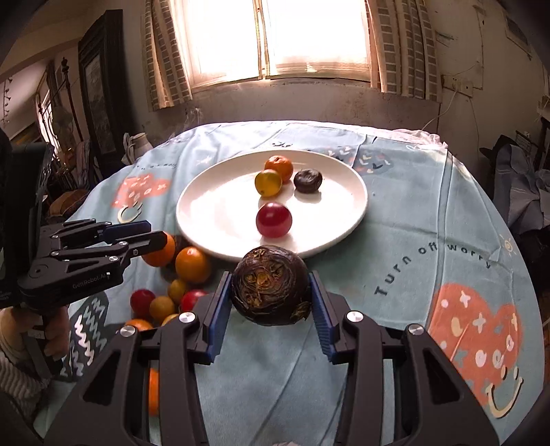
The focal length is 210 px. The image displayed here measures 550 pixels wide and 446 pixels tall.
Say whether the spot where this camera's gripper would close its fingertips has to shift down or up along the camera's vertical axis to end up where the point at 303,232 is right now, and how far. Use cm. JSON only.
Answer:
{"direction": "up", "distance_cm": 2.6}

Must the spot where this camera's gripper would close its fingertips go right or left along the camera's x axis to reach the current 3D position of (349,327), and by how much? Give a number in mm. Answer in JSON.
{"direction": "right", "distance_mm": 29}

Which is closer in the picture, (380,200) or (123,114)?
(380,200)

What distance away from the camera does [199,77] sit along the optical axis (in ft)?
3.40

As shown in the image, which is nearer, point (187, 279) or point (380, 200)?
point (187, 279)

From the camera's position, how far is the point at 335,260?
0.676 ft

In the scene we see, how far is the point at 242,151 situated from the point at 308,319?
0.38 meters

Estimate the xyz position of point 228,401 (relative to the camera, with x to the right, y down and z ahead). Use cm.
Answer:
(-3.3, 13.3, 11.4)

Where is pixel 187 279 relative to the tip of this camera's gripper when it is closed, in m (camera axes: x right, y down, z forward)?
(-0.084, 0.018, 0.060)

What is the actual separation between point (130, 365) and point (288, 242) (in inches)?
7.83

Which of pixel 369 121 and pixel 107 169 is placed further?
pixel 107 169

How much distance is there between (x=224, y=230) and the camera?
25.9 cm

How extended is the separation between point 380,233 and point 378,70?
855 millimetres

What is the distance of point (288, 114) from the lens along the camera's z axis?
3.316 feet

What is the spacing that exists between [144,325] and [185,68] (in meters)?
1.30

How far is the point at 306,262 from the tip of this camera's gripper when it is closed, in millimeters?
86

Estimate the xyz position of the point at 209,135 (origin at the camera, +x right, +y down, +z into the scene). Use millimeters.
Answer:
(-204, -285, 618)

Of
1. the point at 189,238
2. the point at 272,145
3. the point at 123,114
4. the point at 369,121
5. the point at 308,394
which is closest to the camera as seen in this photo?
the point at 308,394

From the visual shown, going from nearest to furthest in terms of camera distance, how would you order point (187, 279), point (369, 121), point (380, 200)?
1. point (187, 279)
2. point (380, 200)
3. point (369, 121)

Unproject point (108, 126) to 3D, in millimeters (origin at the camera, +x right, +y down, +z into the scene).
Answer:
(-1264, -752, 1130)

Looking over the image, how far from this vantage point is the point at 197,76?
1.04m

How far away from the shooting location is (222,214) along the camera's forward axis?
284 millimetres

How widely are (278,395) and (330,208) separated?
0.729 feet

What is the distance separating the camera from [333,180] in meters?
0.30

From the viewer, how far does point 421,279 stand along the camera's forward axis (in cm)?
16.4

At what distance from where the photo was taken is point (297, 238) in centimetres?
23.5

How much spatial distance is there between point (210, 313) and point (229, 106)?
123.4 centimetres
